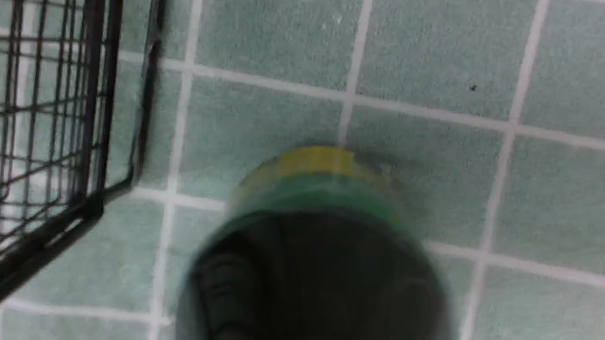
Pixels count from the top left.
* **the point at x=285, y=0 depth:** 22.9cm
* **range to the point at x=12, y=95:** 23.3cm
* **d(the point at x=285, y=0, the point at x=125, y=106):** 5.7cm
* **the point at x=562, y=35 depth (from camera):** 22.9cm
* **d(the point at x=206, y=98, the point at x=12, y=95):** 5.8cm
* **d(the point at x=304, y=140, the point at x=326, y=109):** 1.2cm
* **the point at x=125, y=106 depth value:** 23.3cm
